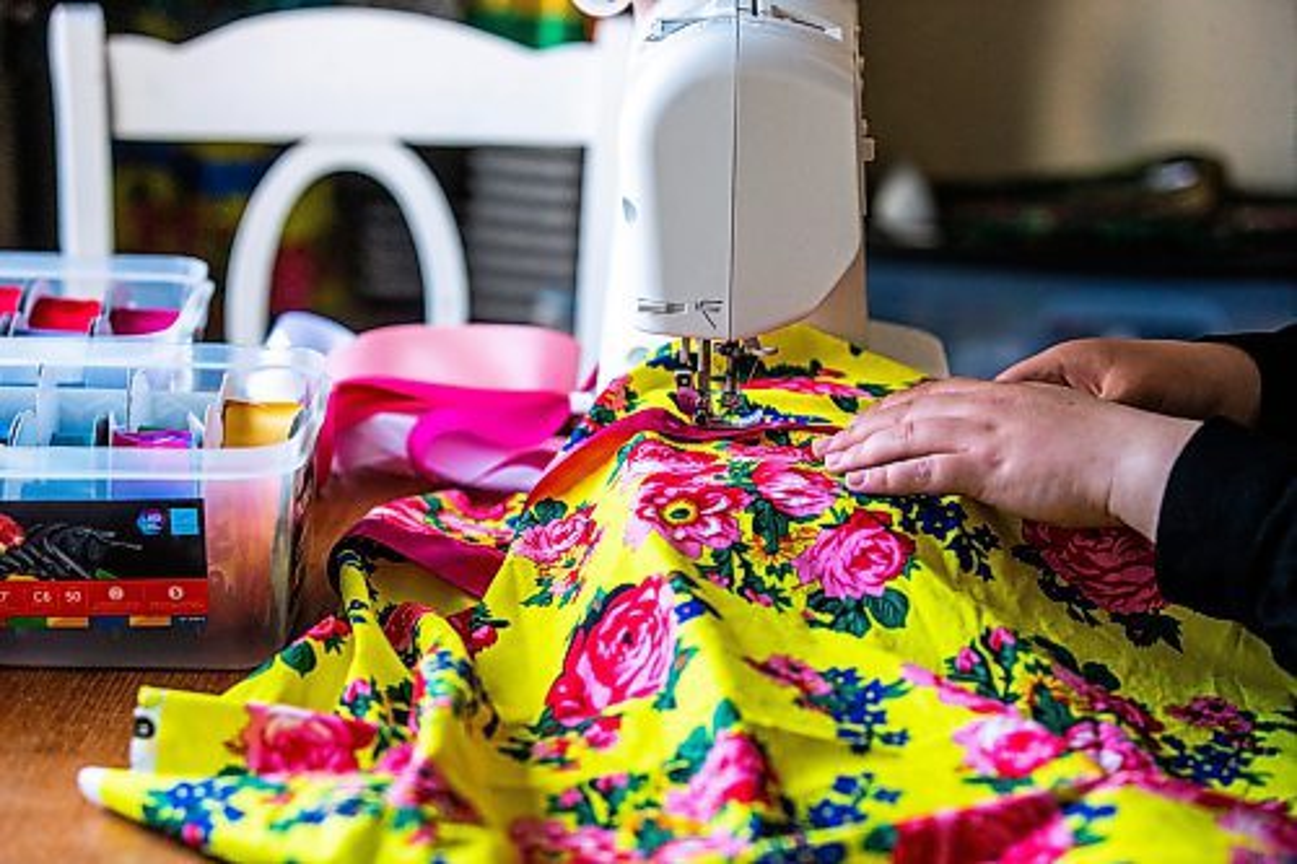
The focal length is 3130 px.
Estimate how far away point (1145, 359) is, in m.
1.502
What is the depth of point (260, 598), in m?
1.375
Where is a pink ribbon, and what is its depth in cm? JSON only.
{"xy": [457, 398], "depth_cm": 162.9}
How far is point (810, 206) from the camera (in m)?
1.398
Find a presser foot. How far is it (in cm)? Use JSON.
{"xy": [717, 380], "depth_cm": 148.4}
